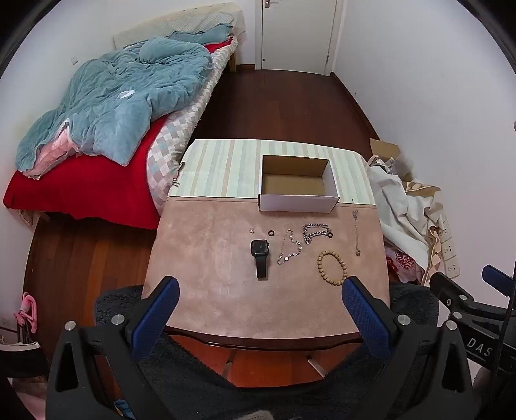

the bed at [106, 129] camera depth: 0.453 m
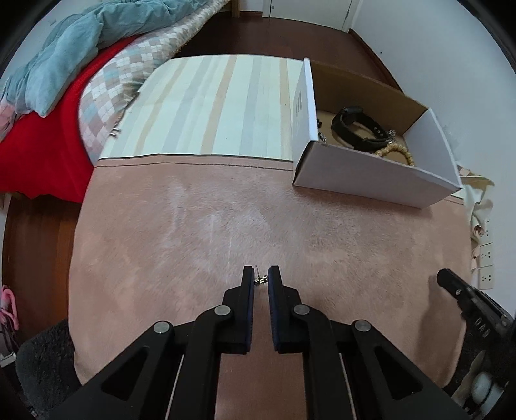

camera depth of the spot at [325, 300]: 0.158 m
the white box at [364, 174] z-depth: 0.144 m
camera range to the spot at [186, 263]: 0.161 m
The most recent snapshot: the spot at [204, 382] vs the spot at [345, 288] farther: the spot at [345, 288]
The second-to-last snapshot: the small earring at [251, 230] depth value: 0.454 m
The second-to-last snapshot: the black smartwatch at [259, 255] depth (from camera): 0.379 m
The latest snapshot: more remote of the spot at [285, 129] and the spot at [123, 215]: the spot at [285, 129]
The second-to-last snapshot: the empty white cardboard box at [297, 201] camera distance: 0.439 m
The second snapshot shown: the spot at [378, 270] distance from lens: 0.168 m
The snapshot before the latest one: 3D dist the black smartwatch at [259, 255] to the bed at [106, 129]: 0.626 m
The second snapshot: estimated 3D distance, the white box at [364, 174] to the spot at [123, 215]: 0.227 m
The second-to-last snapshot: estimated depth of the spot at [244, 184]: 0.515 m
